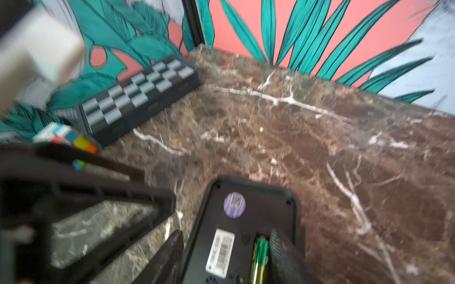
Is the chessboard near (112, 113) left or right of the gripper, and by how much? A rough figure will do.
Left 22 cm.
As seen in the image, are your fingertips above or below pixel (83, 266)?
Above.
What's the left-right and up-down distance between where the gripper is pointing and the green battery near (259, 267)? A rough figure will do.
Right 3 cm, down 6 cm.
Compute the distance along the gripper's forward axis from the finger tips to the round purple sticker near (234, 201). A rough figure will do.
~6 cm.
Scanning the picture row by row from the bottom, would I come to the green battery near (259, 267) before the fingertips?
Yes.
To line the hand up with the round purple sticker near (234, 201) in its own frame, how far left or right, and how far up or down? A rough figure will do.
Right 1 cm, down 4 cm.
